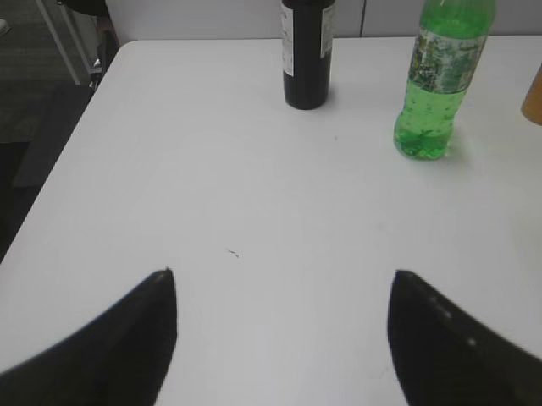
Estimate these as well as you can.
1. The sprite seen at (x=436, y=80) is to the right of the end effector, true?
yes
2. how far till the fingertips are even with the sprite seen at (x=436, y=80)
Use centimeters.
29.0
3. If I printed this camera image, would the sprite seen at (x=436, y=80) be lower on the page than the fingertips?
no
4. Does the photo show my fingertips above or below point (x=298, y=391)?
above
